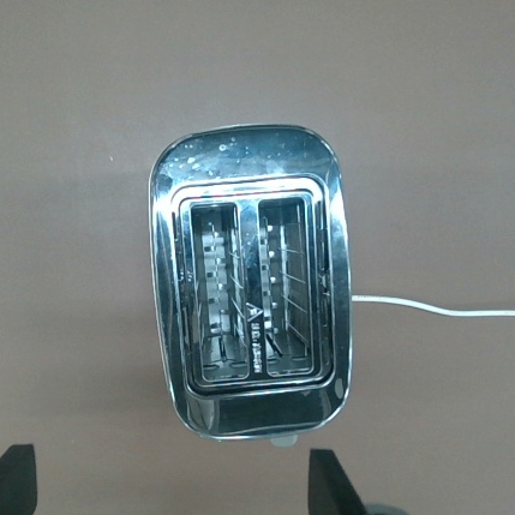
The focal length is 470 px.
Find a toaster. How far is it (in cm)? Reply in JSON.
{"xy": [249, 168], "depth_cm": 35.0}
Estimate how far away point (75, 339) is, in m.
0.550
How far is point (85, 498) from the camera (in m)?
0.573
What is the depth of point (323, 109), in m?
0.525
